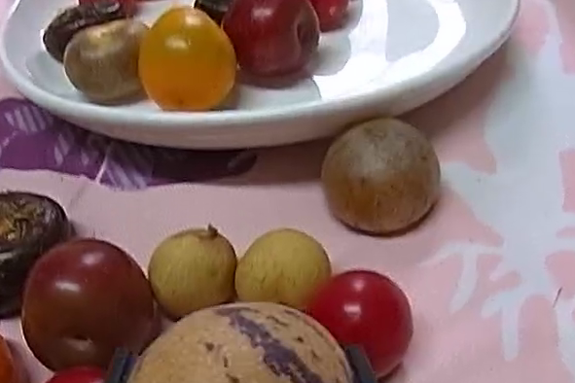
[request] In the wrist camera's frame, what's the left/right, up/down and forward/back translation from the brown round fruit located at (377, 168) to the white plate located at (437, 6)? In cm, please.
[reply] 5.7 right / 9.3 up / 9.9 forward
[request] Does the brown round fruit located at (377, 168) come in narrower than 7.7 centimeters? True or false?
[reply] True.
